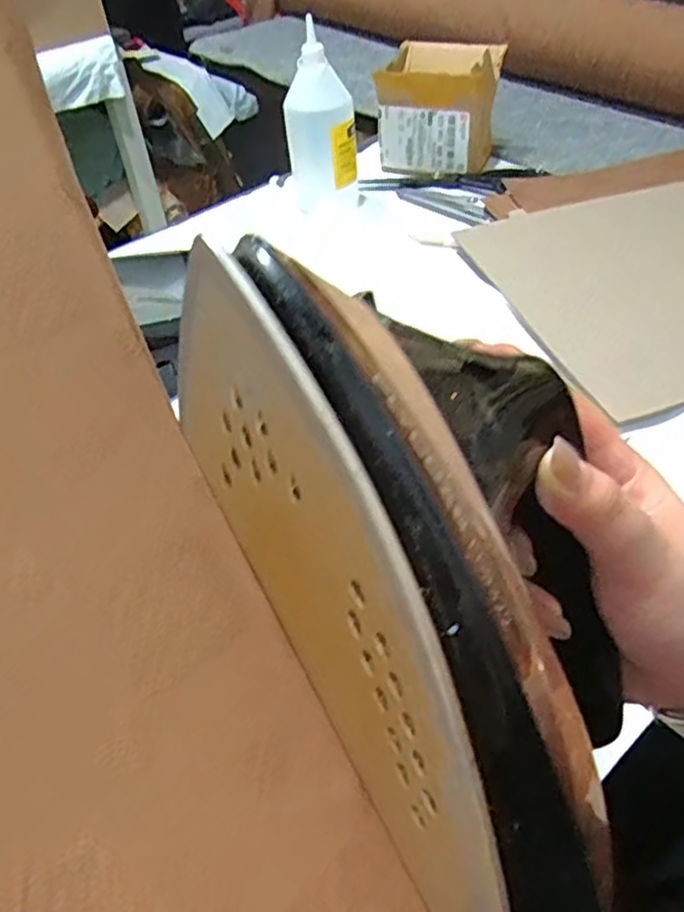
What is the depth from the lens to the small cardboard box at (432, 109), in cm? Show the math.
Edge pixels: (434, 42), (434, 177)
Physical size parallel to the image plane ≈ 17.1 cm
Size in the image = 177 - 42 = 135 px
Focal length ≈ 680 px
Distance = focal length * physical size / size in the image = 680 * 17.1 / 135 = 86.1 cm
